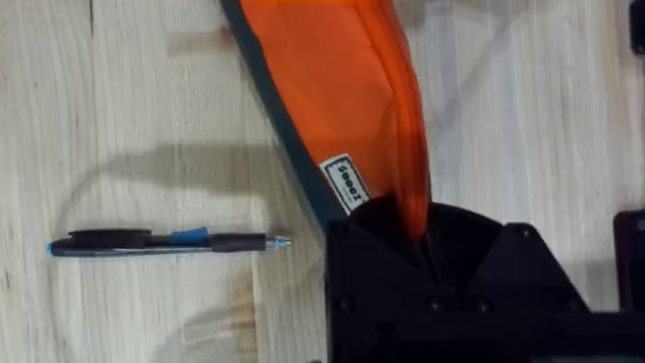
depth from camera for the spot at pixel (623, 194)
~29.9 cm
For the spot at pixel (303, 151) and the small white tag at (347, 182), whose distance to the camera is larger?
The spot at pixel (303, 151)
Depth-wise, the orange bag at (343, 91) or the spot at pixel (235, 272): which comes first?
The orange bag at (343, 91)
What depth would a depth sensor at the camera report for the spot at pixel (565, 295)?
~13.3 cm
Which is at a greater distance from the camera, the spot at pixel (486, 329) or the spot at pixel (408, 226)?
The spot at pixel (408, 226)
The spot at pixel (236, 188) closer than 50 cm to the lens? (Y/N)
Y
